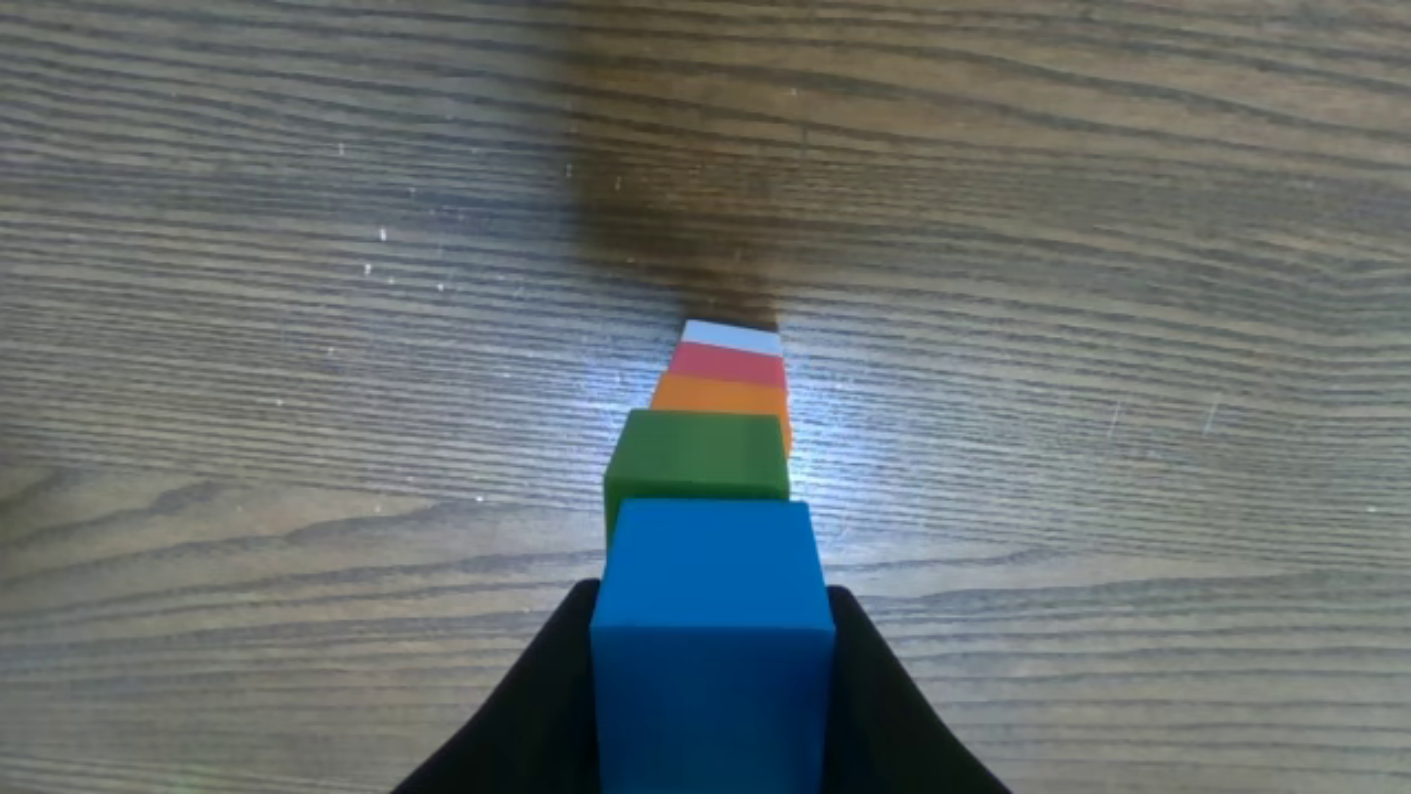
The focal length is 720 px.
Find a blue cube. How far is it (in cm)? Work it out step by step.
Pixel: (713, 618)
Opposite edges: (591, 646), (832, 646)
Size in the image = 832 - 591 = 241 px
Actual size ≈ 2.6 cm
Distance from the camera = focal length · actual size / size in the image = 720 · 2.6 / 241 = 7.8 cm
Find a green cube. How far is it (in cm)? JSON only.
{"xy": [688, 455], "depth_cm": 10.9}
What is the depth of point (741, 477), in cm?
10.3
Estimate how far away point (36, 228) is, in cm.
19.8
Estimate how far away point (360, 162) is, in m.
0.188
